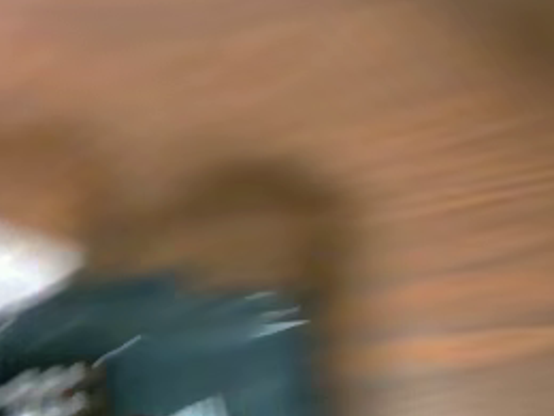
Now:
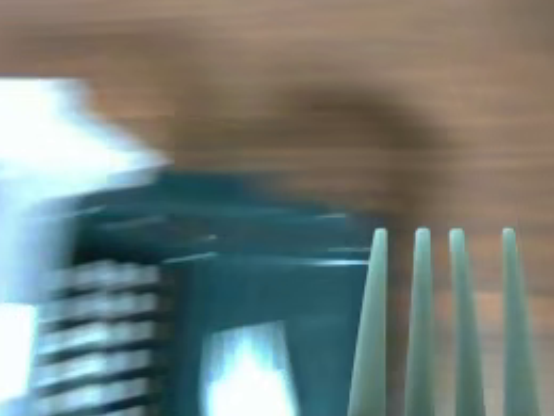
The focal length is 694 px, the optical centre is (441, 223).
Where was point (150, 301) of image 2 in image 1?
[80, 401]
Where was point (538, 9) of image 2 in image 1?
[422, 61]
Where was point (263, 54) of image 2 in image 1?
[162, 138]
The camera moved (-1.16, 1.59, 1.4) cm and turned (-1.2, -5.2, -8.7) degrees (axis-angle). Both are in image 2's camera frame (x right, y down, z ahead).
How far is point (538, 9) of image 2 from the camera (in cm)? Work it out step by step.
Match in image 1: (422, 61)
Lens distortion: small
Without the rotation = (422, 61) rotated by (1.2, 5.2, 8.7) degrees = (511, 49)
Disparity in y = 49 − 9 = 40 px
Pixels from centre = 49 − 223 = -174 px
Depth = (focal length × move down − pixels from centre × move ahead) ÷ disparity = (694 × 1.59 − (-174) × 1.4) ÷ 40 = (1103.46 − (-243.6)) ÷ 40 = 1347.06 ÷ 40 = 33.7 cm
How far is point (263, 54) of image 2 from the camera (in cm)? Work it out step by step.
Match in image 1: (162, 138)
Lens distortion: small
Without the rotation = (162, 138) rotated by (1.2, 5.2, 8.7) degrees = (248, 91)
Disparity in y = 91 − 54 = 37 px
Pixels from centre = 91 − 223 = -132 px
Depth = (focal length × move down − pixels from centre × move ahead) ÷ disparity = (694 × 1.59 − (-132) × 1.4) ÷ 37 = (1103.46 − (-184.8)) ÷ 37 = 1288.26 ÷ 37 = 34.8 cm
